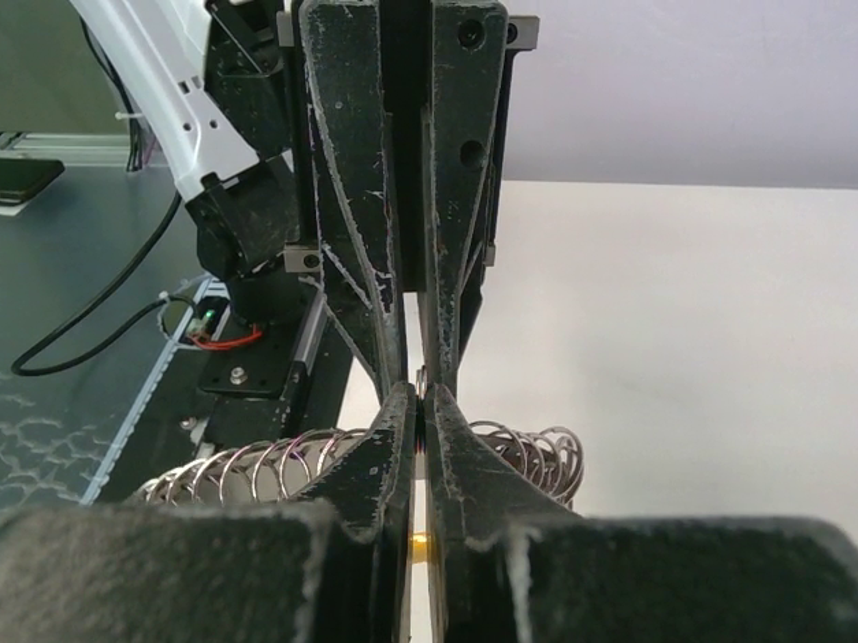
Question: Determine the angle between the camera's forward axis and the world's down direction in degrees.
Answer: 45

